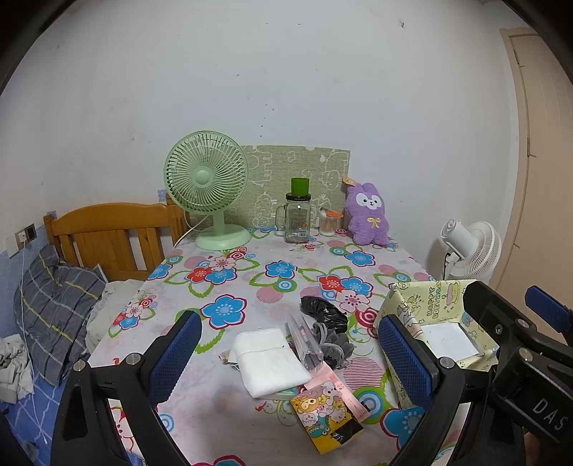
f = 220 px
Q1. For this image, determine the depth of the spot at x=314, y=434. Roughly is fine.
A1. ~165 mm

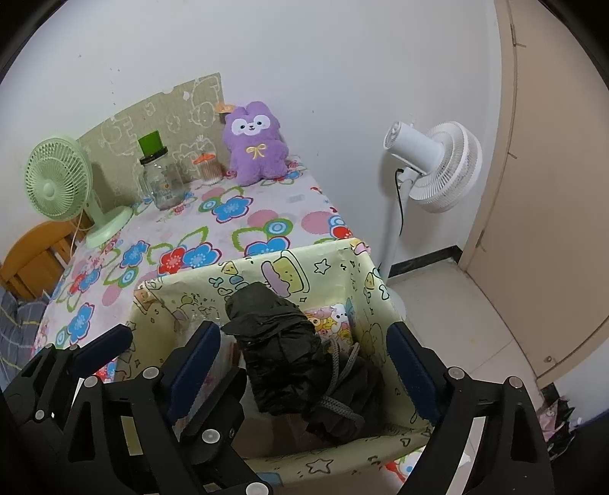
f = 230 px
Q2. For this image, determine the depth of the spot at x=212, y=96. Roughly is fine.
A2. ~462 mm

